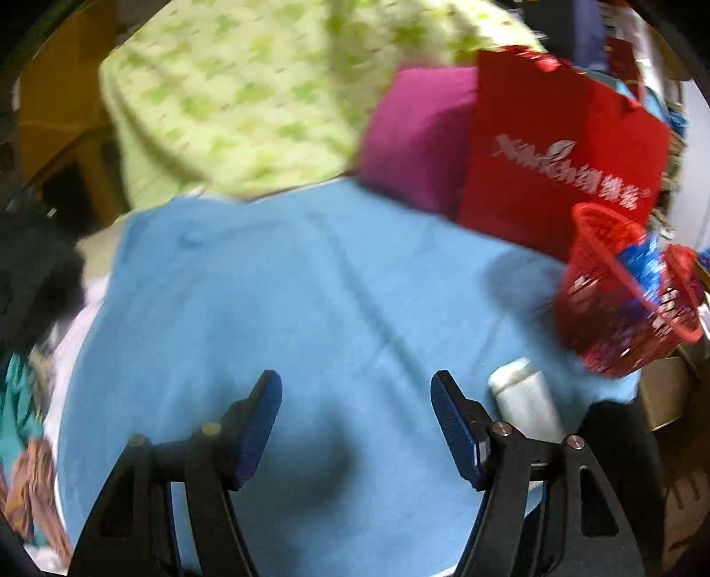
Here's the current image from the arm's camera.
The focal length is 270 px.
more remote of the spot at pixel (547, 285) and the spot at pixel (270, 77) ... spot at pixel (270, 77)
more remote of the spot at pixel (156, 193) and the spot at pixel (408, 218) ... spot at pixel (156, 193)
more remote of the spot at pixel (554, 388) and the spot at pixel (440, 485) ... spot at pixel (554, 388)
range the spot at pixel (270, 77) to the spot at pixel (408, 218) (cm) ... 76.2
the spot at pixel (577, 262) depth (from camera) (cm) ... 22.5
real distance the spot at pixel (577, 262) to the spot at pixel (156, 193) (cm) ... 119.0
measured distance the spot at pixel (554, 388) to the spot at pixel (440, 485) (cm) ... 15.8
